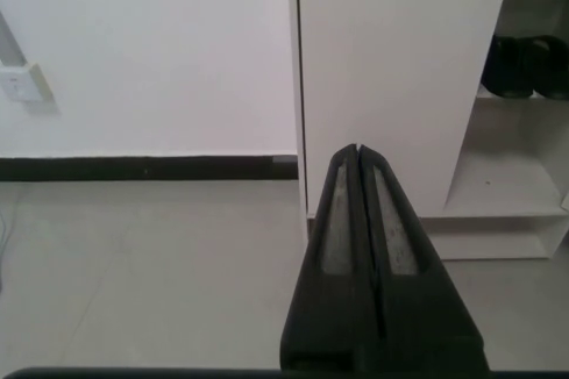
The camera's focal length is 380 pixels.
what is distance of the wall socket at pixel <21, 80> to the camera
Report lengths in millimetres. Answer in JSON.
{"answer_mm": 747}
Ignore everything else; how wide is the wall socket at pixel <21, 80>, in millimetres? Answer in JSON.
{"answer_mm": 83}
